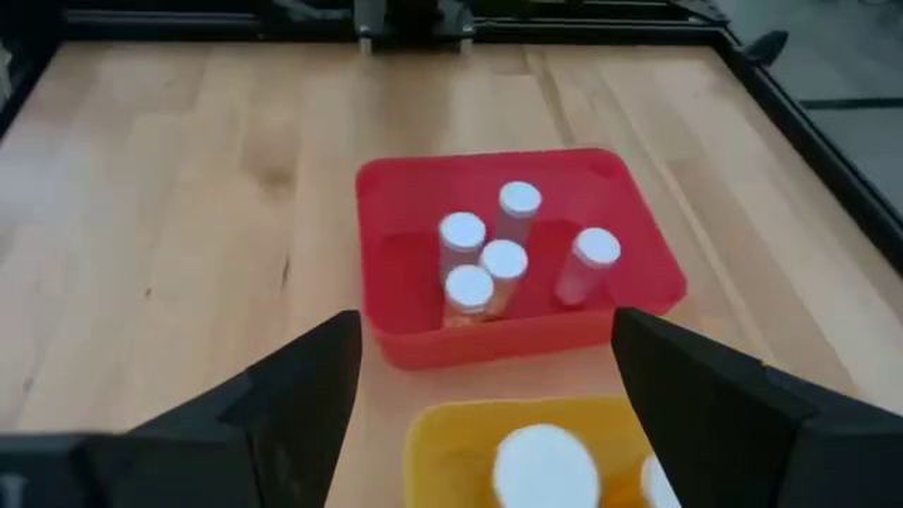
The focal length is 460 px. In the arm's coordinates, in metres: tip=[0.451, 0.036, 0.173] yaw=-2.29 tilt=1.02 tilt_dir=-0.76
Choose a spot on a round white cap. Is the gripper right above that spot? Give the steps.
Round white cap: pixel (462, 227)
Spot straight below the gripper: (450, 487)
Error right in the picture ≈ 0.003 m
Error up in the picture ≈ 0.132 m
Picture right, in the arm's axes = (cos(yaw), sin(yaw)) = (cos(-2.29), sin(-2.29)) = (-0.659, -0.752)
Picture up, in the arm's axes = (-sin(yaw), cos(yaw)) = (0.752, -0.659)
Move = error right × picture right + error up × picture up = 0.003 × (-0.659, -0.752) + 0.132 × (0.752, -0.659) = (0.097, -0.089) m
Target = tip + move = (0.451, 0.036) + (0.097, -0.089) = (0.548, -0.053) m
Length of the move = √(0.097² + (-0.089)²) = 0.132 m
Lined up (within 0.02 m)? 0.132 ≥ 0.02, so no
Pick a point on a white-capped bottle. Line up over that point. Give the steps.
White-capped bottle: pixel (594, 256)
Spot straight below the gripper: (450, 487)
Error right in the picture ≈ 0.083 m
Error up in the picture ≈ 0.116 m
Picture right, in the arm's axes = (cos(yaw), sin(yaw)) = (cos(-2.29), sin(-2.29)) = (-0.659, -0.752)
Picture up, in the arm's axes = (-sin(yaw), cos(yaw)) = (0.752, -0.659)
Move = error right × picture right + error up × picture up = 0.083 × (-0.659, -0.752) + 0.116 × (0.752, -0.659) = (0.033, -0.139) m
Target = tip + move = (0.451, 0.036) + (0.033, -0.139) = (0.484, -0.103) m
Length of the move = √(0.033² + (-0.139)²) = 0.143 m
Lined up already (within 0.02 m)? 0.143 ≥ 0.02, so no
